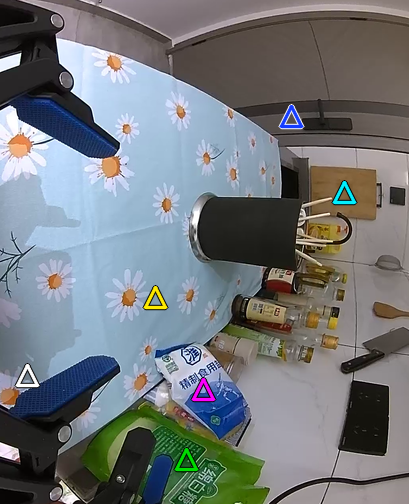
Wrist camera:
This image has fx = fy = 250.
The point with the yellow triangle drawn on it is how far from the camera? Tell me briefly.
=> About 13.1 in from the camera.
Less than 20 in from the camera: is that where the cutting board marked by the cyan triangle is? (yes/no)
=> No
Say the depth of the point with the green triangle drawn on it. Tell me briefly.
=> The depth is 9.1 in.
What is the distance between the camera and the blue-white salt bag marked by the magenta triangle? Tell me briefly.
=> I'd say 13.7 in.
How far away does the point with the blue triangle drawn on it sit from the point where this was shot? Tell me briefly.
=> Looks like 46.1 in.
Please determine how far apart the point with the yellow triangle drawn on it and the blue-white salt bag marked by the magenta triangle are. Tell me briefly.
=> Roughly 6.6 in in a straight line.
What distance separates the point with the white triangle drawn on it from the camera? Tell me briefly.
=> About 6.8 in.
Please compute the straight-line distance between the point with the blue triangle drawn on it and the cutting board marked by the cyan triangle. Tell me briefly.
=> I get 20.0 in.
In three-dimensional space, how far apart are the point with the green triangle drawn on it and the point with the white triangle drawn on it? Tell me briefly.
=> Somewhere around 8.5 in.
